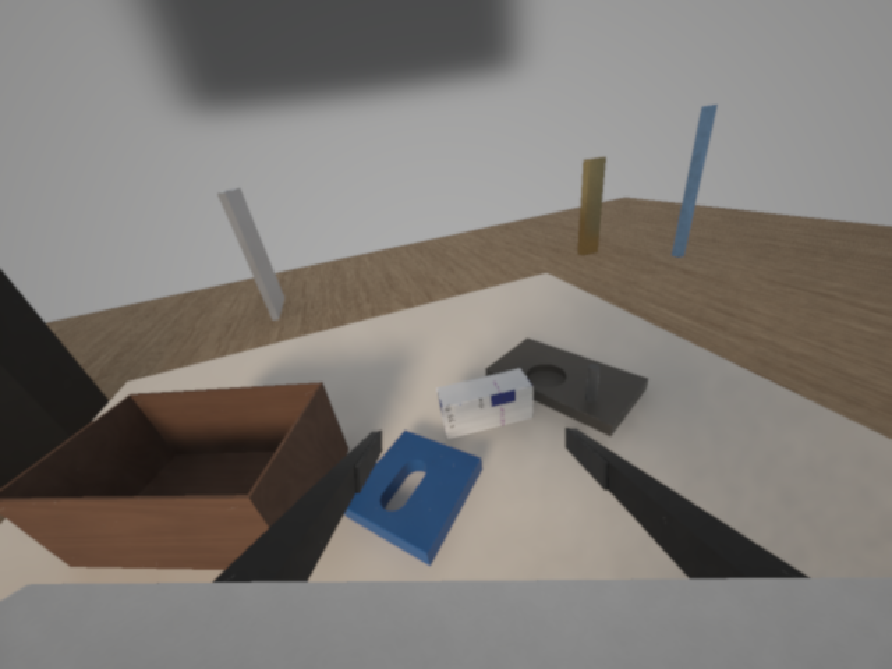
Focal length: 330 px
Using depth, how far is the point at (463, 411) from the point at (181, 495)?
19.1 cm
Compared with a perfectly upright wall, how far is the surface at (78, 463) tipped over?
0 deg
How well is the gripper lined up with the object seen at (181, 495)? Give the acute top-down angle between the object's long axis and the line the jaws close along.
4 deg
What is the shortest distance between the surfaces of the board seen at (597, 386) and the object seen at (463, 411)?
0.4 cm
